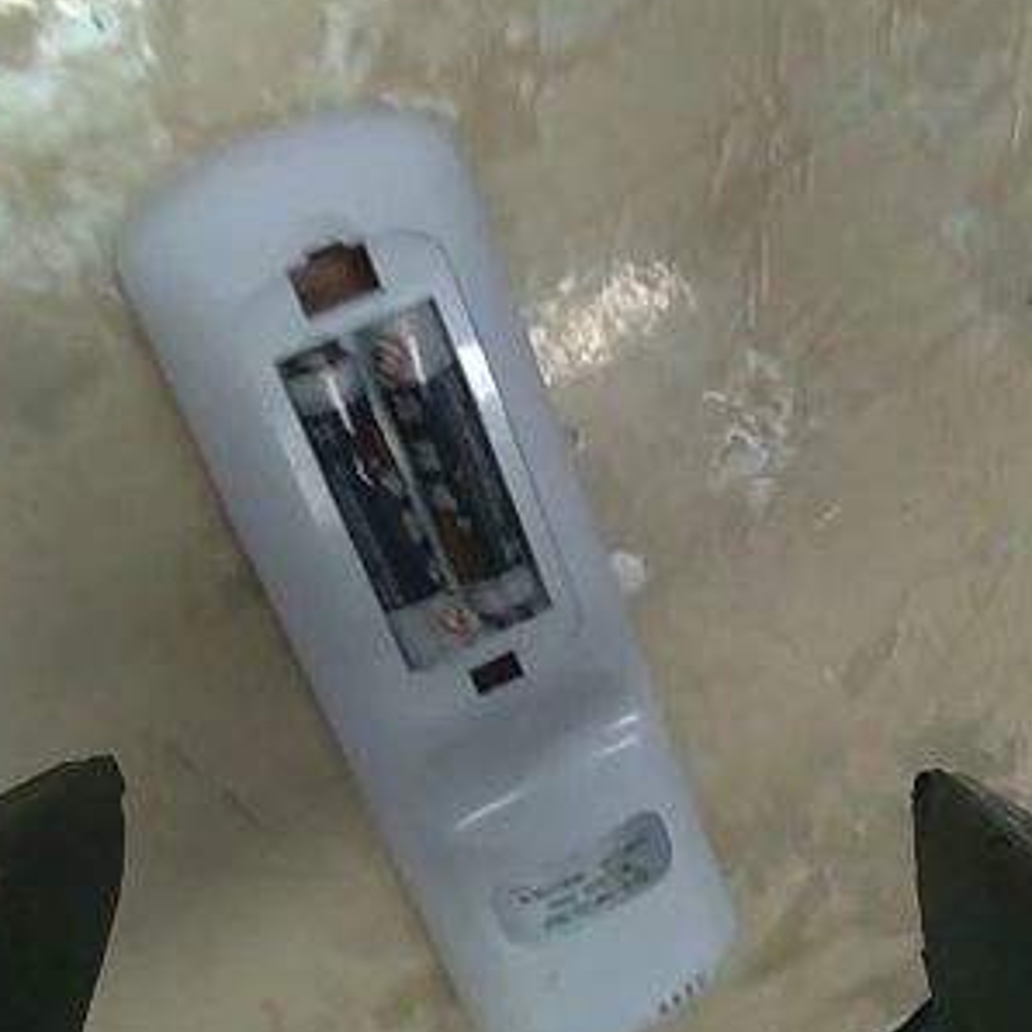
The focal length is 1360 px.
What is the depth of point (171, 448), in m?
0.182
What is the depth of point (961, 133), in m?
0.208
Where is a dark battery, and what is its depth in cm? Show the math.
Position in the image: (420, 382)
Opposite edges: (394, 315), (515, 622)
Size in the image = sqrt((515 - 394)^2 + (622 - 315)^2) = 330 px
Actual size ≈ 4.3 cm
Distance from the camera = focal length * actual size / size in the image = 1360 * 4.3 / 330 = 17.7 cm
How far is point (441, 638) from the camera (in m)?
0.179
